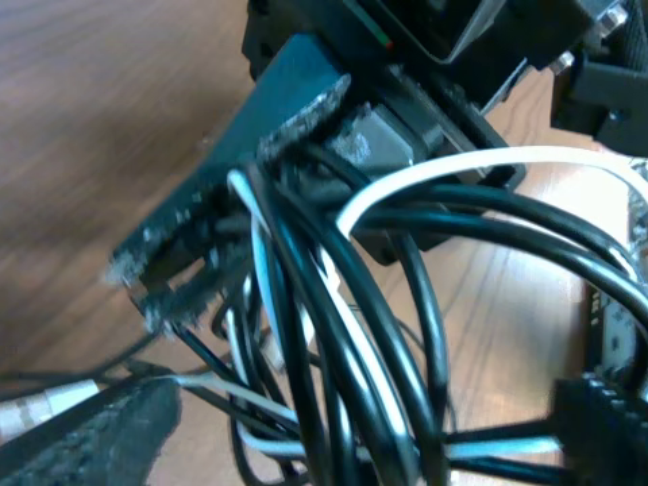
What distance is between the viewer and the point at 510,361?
40.1cm

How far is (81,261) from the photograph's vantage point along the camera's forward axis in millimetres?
323

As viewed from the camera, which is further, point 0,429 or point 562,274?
point 562,274

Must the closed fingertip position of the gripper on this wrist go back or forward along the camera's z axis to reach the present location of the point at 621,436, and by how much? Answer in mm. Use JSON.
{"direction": "back", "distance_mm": 19}

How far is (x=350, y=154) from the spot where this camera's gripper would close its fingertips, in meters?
0.061

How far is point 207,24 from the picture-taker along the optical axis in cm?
48.6

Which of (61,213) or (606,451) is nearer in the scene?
(606,451)

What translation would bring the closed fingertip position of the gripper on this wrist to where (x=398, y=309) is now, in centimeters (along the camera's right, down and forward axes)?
(5.9, 2.6, 29.4)

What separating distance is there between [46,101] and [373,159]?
363mm

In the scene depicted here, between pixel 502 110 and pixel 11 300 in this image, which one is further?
pixel 502 110

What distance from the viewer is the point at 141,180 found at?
1.212 ft

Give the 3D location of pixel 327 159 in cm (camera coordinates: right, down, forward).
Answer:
(0.1, -2.1, 11.3)

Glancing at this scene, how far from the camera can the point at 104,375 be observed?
293 millimetres

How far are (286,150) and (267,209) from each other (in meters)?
0.024

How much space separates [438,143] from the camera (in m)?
0.122

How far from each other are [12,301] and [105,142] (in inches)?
5.70

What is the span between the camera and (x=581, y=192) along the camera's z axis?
1.908 ft

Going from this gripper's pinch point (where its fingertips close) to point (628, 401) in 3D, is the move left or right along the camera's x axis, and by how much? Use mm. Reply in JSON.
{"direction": "right", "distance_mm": 48}

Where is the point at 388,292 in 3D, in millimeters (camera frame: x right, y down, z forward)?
(59, 45, 394)

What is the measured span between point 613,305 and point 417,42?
45.3 cm

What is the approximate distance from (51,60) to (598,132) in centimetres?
42.9

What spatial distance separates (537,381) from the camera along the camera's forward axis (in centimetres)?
40.1

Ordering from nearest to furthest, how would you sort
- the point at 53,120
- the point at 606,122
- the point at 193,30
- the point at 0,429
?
the point at 606,122 → the point at 0,429 → the point at 53,120 → the point at 193,30

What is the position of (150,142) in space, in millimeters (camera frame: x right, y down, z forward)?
(-147, -86, 390)

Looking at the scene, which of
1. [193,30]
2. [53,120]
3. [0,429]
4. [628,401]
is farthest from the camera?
[193,30]

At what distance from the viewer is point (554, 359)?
0.420m

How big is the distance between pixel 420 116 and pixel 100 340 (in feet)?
0.888
